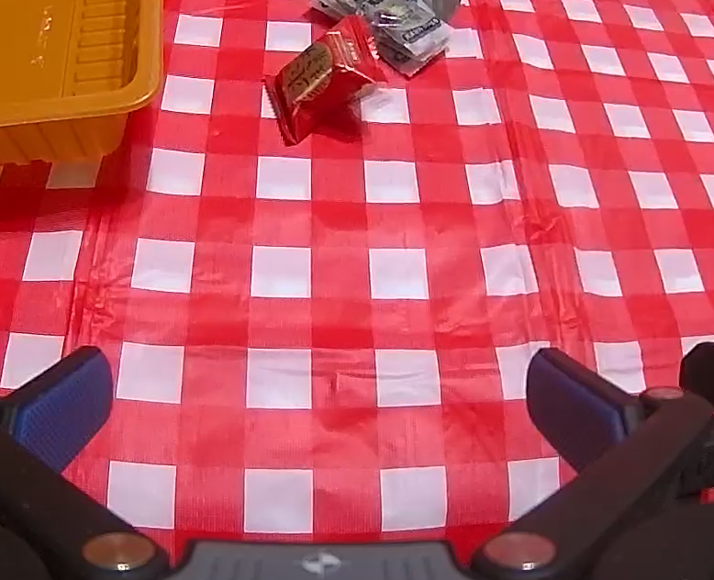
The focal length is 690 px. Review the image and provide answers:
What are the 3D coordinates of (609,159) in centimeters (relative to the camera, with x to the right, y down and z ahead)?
(15.5, -7.6, 39.2)

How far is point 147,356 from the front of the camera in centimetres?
29.7

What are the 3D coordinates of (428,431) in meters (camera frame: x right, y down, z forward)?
(0.031, 0.063, 0.298)

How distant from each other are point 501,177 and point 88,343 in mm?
232

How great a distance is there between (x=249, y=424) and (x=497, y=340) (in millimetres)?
122

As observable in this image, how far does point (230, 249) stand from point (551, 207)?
17.3cm

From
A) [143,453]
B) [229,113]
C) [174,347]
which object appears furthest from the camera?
[229,113]

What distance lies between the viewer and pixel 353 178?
360 millimetres

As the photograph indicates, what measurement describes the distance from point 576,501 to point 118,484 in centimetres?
24.0

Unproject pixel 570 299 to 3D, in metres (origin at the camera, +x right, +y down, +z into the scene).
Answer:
(0.109, 0.007, 0.338)

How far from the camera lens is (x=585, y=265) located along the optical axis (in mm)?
351

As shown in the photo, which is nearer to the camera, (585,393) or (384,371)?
(585,393)

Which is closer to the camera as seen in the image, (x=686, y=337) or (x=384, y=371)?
(x=384, y=371)

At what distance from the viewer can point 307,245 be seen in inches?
13.26

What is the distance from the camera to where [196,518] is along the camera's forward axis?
26.8cm

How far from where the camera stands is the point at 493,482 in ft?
0.956

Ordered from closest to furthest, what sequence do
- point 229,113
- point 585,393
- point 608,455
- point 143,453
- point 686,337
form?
point 608,455, point 585,393, point 143,453, point 686,337, point 229,113

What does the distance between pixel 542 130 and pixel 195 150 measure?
0.204 m

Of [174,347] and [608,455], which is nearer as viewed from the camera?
[608,455]

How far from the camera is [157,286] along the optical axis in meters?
0.314

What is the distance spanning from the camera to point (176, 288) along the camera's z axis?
315 mm

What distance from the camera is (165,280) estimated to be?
12.44 inches

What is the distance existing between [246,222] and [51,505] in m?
0.277
